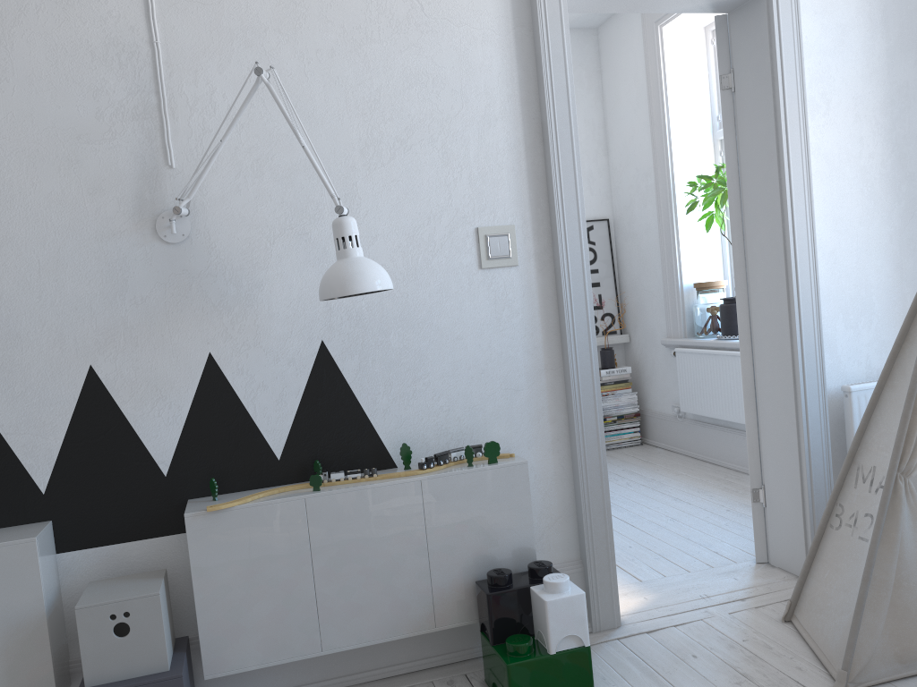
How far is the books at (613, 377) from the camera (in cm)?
549.6
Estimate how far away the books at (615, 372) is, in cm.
550.4
